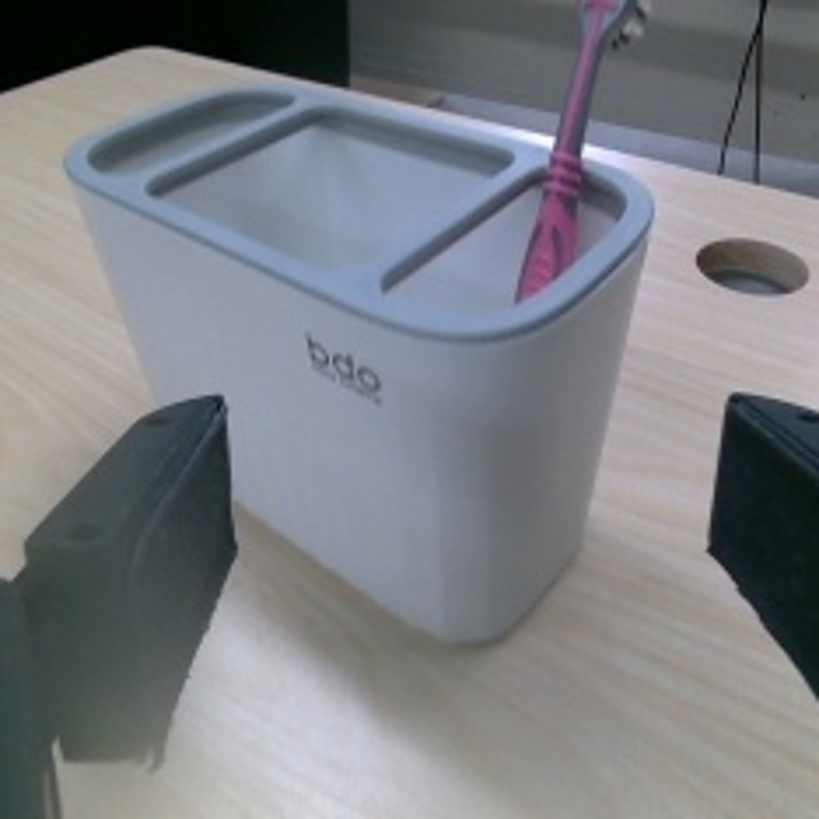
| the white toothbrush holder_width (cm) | 14 |
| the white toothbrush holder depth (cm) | 16 |
